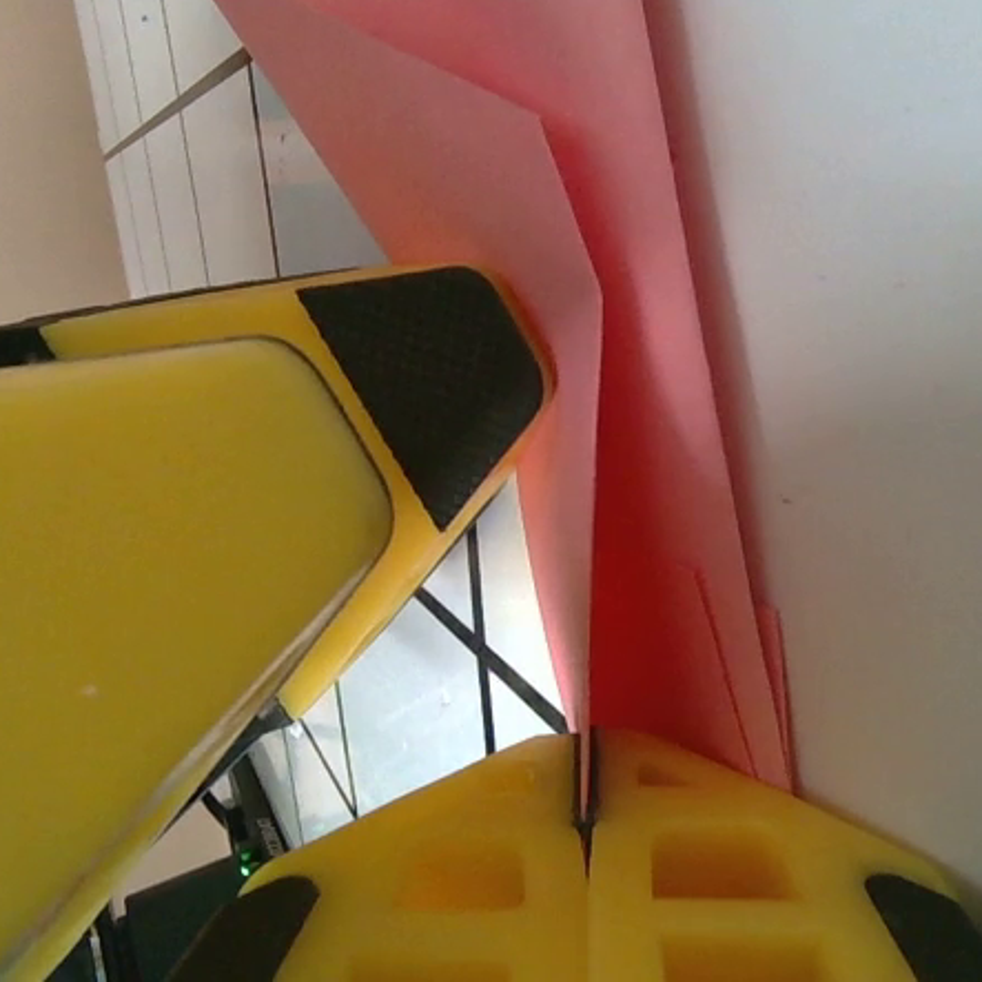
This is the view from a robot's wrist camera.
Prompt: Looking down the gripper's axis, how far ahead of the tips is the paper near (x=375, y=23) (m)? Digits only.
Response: 0.037

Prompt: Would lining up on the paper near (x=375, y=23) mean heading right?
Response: no

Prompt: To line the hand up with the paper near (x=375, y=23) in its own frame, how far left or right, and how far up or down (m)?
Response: left 0.023; up 0.073

